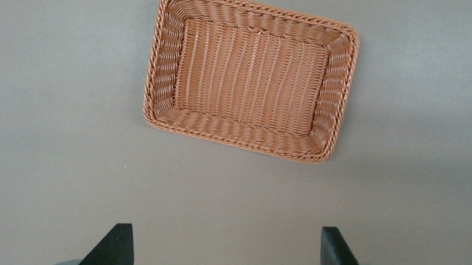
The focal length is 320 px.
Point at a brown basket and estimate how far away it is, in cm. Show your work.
Location: (247, 74)
Edges: (151, 52), (347, 98)
Size in the image = √((347 - 151)² + (98 - 52)²) = 201 px
Real size ≈ 34.4 cm
Depth = focal length × real size / size in the image = 320 × 34.4 / 201 = 54.8 cm
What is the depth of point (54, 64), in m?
0.616
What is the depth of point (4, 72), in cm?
62.1
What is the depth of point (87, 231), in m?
0.664
